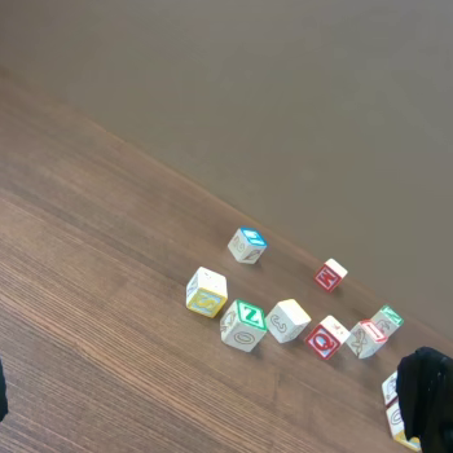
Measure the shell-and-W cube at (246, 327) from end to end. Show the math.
True size ≈ 4.1 cm
Edge pixels: (222, 315), (263, 336)
Apparent size = √((263 − 222)² + (336 − 315)²) = 46 px
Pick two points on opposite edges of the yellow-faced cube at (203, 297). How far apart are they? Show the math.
True size ≈ 4.1 cm
Edge pixels: (196, 312), (216, 273)
Apparent size = √((216 − 196)² + (312 − 273)²) = 44 px
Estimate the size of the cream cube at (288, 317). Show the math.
True size ≈ 4.0 cm
Edge pixels: (272, 334), (299, 307)
Apparent size = √((299 − 272)² + (334 − 307)²) = 38 px
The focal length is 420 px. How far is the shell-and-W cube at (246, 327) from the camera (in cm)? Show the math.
Distance = focal length × true size / apparent size = 420 × 4.1 / 46 = 37.4 cm
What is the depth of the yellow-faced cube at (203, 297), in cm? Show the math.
Distance = focal length × true size / apparent size = 420 × 4.1 / 44 = 39.1 cm
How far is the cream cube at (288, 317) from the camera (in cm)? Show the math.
Distance = focal length × true size / apparent size = 420 × 4.0 / 38 = 44.2 cm
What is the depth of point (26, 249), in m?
0.349
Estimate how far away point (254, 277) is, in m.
0.501
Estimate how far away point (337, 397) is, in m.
0.399
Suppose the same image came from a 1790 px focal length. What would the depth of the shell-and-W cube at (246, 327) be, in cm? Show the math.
Distance = focal length × true size / apparent size = 1790 × 4.1 / 46 = 159.5 cm
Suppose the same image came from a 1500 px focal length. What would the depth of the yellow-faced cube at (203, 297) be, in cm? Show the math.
Distance = focal length × true size / apparent size = 1500 × 4.1 / 44 = 139.8 cm
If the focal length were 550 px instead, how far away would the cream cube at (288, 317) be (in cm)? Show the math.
Distance = focal length × true size / apparent size = 550 × 4.0 / 38 = 57.9 cm
